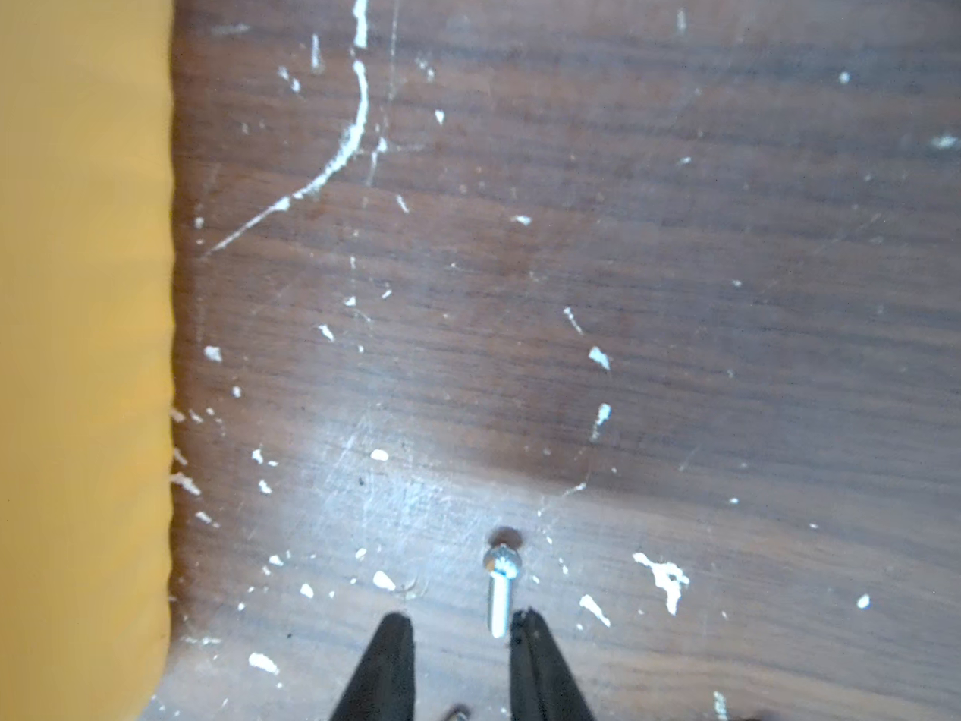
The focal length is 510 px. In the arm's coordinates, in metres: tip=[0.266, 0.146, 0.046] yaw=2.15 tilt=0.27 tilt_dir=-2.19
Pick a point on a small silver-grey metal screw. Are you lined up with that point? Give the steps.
Small silver-grey metal screw: at (500, 563)
Spot straight below the gripper: (470, 533)
Gap right in the picture ≈ 0.008 m
Gap up in the picture ≈ -0.005 m
Picture right, in the arm's axes = (cos(yaw), sin(yaw)) = (cos(2.15), sin(2.15)) = (-0.547, 0.837)
Picture up, in the arm's axes = (-sin(yaw), cos(yaw)) = (-0.837, -0.547)
Move = gap right * picture right + gap up * picture up = 0.008 * (-0.547, 0.837) + (-0.005) * (-0.837, -0.547) = (0.000, 0.009) m
New position = tip + move = (0.266, 0.146) + (0.000, 0.009) = (0.266, 0.155) m
Length of the move = sqrt(0.000^2 + 0.009^2) = 0.009 m
Lined up (within 0.02 m)? 0.009 < 0.02, so yes
